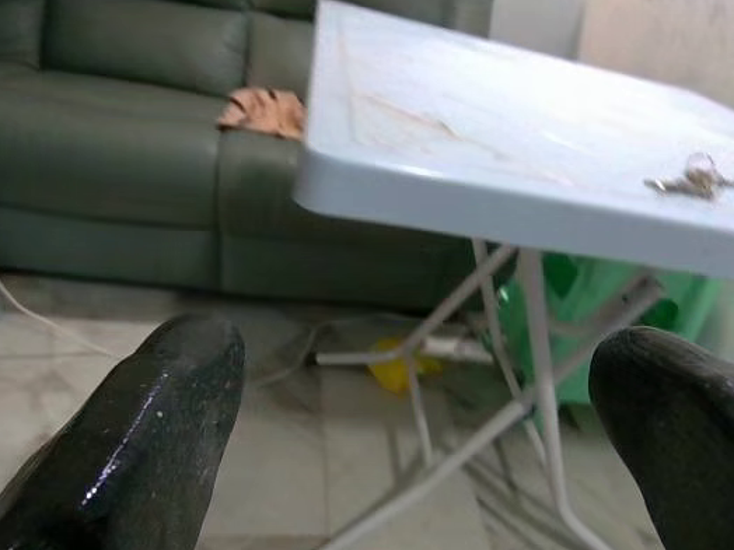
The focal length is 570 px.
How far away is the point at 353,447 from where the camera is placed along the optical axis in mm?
1067

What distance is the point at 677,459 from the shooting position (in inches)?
2.99

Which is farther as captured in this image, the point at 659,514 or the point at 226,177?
the point at 226,177

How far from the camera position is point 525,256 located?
65.7 cm

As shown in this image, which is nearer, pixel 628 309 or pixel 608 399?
pixel 608 399

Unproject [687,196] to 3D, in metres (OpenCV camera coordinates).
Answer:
(0.269, -0.066, 0.475)

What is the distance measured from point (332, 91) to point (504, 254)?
1.959ft

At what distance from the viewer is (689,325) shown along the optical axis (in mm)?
1103

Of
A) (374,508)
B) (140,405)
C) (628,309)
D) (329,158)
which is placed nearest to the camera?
(140,405)

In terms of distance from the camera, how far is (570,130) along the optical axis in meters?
0.596

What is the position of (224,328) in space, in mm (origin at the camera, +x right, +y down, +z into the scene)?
(-23, 9, 92)

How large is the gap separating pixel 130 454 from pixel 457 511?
1.026 meters

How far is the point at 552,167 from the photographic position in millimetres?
475

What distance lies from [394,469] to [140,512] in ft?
3.397

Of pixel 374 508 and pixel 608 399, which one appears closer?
pixel 608 399

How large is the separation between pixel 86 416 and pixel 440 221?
1.130 feet

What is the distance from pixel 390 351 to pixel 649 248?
78.6 centimetres

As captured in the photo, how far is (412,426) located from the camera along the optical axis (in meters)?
1.144

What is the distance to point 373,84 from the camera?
574 mm

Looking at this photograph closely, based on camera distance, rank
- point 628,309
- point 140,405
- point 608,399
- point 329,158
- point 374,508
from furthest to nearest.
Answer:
point 374,508
point 628,309
point 329,158
point 608,399
point 140,405

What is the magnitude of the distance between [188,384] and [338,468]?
1.004m

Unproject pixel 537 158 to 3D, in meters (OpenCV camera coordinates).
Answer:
(0.145, -0.099, 0.486)

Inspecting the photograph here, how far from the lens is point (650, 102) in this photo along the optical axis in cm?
83.4
